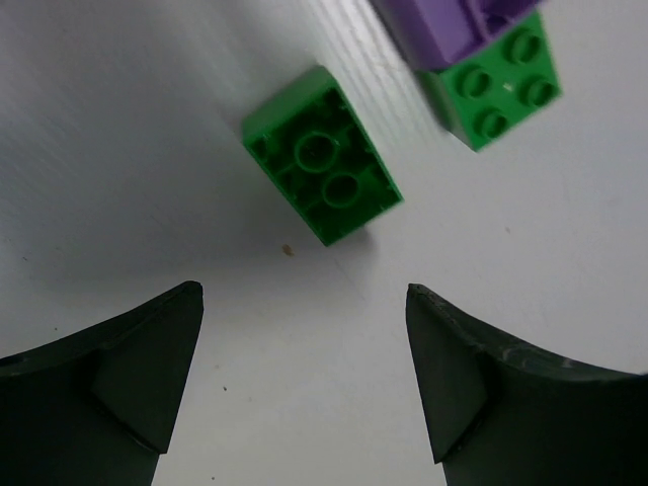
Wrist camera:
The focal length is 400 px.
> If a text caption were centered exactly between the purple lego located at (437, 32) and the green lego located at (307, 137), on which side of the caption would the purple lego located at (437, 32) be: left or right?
Right.
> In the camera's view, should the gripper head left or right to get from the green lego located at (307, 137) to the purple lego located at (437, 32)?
Right.
